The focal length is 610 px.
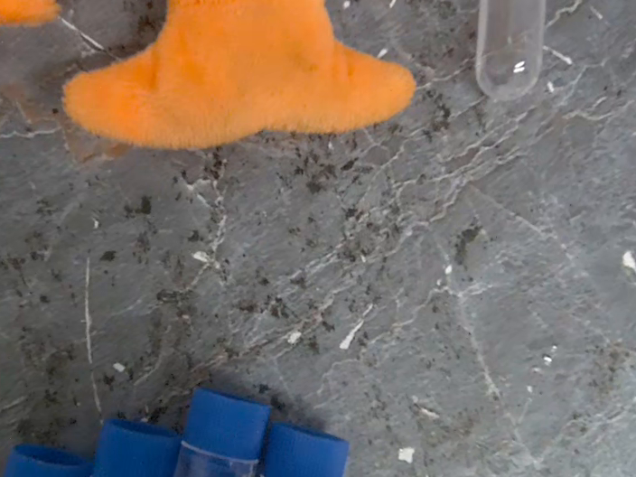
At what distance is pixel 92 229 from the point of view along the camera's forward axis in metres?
0.125

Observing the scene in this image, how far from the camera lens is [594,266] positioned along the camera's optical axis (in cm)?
14.4

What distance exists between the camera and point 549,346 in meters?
0.139

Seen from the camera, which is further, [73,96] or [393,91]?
[393,91]

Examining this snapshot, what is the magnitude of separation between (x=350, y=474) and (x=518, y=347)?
4.5 cm

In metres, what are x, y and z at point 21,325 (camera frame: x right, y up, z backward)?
(-0.061, -0.017, -0.119)

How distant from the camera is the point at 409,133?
0.141m

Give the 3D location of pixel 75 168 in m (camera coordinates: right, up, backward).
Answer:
(-0.052, 0.014, -0.127)

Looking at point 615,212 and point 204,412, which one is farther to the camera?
point 615,212

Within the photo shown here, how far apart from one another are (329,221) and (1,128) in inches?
2.86

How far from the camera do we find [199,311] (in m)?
0.126

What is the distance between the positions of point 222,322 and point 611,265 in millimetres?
89

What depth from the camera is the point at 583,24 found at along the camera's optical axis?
0.153 metres

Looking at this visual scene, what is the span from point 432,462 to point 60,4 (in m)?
0.123

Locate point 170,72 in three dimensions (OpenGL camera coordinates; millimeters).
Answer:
(-28, 29, -113)

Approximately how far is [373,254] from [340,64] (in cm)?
3.8

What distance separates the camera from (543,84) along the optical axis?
0.149 meters

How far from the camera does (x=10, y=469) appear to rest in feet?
0.340

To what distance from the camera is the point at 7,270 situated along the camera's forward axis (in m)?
0.121

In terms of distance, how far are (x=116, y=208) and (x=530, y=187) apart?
93mm
